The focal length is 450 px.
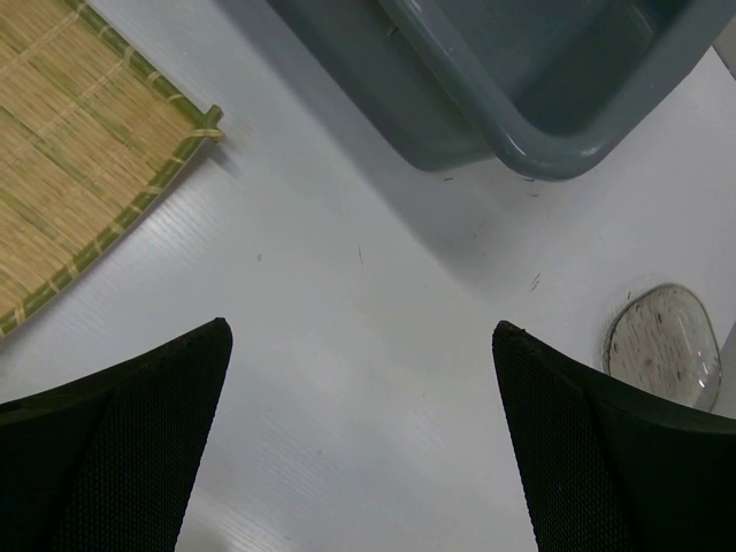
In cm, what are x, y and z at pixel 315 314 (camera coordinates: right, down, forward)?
(-4.4, 2.9, 31.5)

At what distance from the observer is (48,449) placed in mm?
68

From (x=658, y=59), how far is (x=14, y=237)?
0.37 meters

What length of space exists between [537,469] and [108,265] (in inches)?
10.39

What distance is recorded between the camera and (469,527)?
35.1 cm

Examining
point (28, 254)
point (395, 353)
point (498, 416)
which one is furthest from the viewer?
point (498, 416)

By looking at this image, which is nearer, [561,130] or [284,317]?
[561,130]

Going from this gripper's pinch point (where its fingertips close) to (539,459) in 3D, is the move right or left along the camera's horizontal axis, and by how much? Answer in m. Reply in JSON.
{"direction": "right", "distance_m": 0.044}

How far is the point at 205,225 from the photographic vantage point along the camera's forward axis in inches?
11.45

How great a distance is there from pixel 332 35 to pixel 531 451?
10.76 inches

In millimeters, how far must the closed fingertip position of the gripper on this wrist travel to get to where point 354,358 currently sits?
179

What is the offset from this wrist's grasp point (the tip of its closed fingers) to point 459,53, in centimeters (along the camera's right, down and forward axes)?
(4.1, -11.5, 4.7)

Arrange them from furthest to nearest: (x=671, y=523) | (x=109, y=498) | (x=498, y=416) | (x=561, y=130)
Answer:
(x=498, y=416)
(x=561, y=130)
(x=109, y=498)
(x=671, y=523)

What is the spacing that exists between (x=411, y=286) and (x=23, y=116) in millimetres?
264

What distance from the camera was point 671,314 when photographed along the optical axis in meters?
0.44

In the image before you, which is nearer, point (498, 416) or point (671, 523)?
point (671, 523)

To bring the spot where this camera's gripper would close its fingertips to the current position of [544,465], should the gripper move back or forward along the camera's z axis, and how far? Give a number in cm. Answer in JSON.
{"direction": "back", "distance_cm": 4.6}

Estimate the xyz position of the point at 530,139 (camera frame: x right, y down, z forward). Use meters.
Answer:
(0.070, -0.062, 0.208)

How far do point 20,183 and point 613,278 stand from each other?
45.7 centimetres

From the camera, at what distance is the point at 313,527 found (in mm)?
308

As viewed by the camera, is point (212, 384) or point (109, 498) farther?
point (212, 384)

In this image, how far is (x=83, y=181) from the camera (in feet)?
0.87

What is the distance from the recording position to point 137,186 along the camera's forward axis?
0.903 ft

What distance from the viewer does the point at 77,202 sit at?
26.4 cm

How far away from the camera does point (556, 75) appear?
0.35m

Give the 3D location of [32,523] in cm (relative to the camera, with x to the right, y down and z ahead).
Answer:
(-5.2, 3.8, 6.8)

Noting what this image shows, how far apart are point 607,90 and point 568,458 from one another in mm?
220
